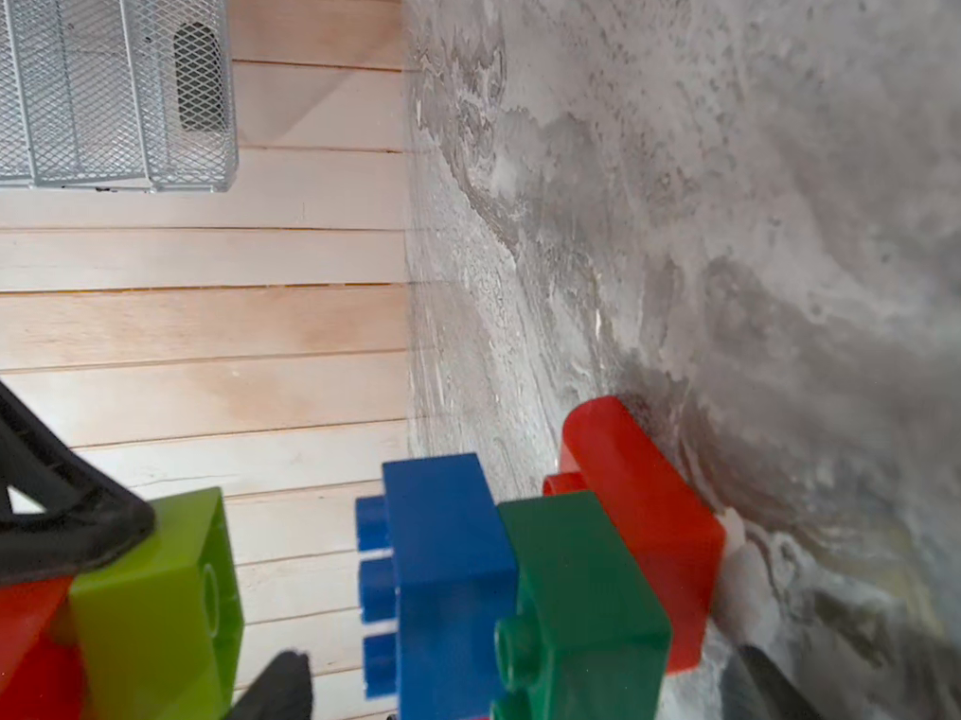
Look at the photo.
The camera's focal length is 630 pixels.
**Question:** After exchanging the two side halves of this picture, would the left half contain the lime green brick located at column 161, row 620?
A) no B) yes
**Answer:** A) no

**Question:** Which way would a fan aimed from the blue brick located at column 436, row 591 at the dark green brick located at column 582, row 650 push the air, left or right as seen by the camera?
A) right B) left
**Answer:** A) right

**Question:** If objects are stored in an array ordered by image column, with index 0 at the left, which gets the last index: the red brick located at column 641, row 513 or the lime green brick located at column 161, row 620?
A) the lime green brick B) the red brick
**Answer:** B) the red brick

**Question:** The arm must reach the red brick located at column 641, row 513, starting from the blue brick located at column 436, row 591; which direction across the image is that, right or left?
A) right B) left
**Answer:** A) right

